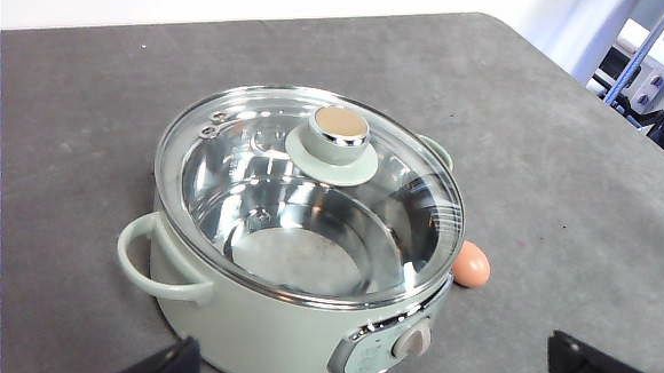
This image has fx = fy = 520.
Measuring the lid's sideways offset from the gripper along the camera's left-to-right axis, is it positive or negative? negative
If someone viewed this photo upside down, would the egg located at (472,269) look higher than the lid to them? yes
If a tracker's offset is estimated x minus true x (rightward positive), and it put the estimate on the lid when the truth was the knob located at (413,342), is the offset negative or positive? negative
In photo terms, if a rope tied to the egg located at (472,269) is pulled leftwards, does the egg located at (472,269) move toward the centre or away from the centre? toward the centre
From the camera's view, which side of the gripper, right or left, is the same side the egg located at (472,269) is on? right
